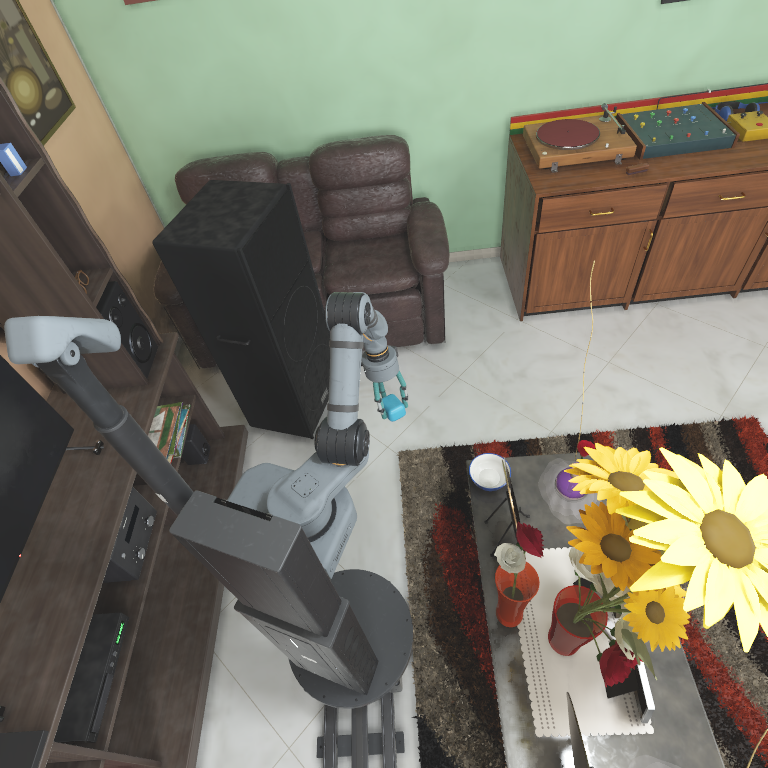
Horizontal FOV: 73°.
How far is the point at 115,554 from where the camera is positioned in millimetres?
1648

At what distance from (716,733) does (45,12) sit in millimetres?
3747

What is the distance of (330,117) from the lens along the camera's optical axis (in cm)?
266.9

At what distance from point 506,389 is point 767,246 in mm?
1501

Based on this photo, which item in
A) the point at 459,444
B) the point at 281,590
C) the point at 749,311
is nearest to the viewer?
the point at 281,590

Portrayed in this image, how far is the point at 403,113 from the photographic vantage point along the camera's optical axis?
2.669 metres

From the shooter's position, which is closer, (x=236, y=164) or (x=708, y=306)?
(x=236, y=164)

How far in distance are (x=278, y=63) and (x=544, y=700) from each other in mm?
2792

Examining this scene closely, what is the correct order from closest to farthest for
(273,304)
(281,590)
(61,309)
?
(281,590), (61,309), (273,304)

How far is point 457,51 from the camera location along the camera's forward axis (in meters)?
2.462

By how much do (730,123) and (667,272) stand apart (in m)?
0.739

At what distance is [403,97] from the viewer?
102.74 inches

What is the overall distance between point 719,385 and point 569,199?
1184mm

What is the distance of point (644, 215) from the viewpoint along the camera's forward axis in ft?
8.015

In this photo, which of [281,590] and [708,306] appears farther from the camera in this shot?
[708,306]

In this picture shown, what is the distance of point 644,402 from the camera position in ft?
8.257

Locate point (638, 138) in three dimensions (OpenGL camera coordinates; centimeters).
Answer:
(121.2, 116.9, -244.7)

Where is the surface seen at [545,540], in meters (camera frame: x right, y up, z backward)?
(0.525, -0.509, -1.670)

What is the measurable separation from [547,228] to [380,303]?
34.88 inches

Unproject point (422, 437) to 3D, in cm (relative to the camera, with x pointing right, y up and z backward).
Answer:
(18.9, -26.3, -252.9)

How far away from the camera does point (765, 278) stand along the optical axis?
277.8 cm

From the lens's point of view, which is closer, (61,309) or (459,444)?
(61,309)

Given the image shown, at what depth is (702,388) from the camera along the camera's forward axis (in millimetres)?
2532
